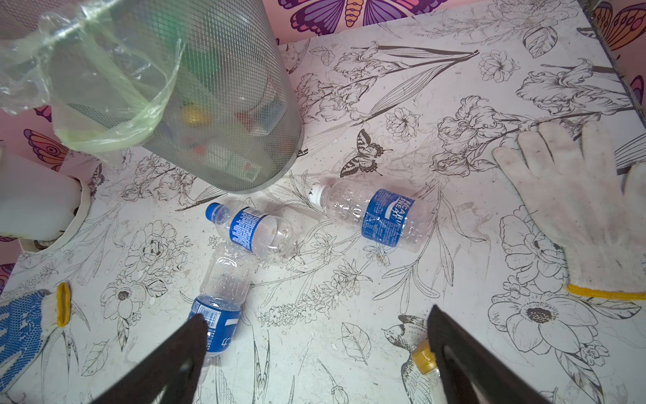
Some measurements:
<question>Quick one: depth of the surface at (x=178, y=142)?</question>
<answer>25.6 centimeters.</answer>
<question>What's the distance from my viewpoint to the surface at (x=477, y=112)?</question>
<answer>35.4 centimeters.</answer>
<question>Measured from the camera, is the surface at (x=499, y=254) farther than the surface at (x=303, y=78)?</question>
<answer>No.</answer>
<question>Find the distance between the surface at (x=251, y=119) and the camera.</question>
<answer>28.6 centimeters.</answer>
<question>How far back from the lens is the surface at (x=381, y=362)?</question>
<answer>27.6 centimeters.</answer>
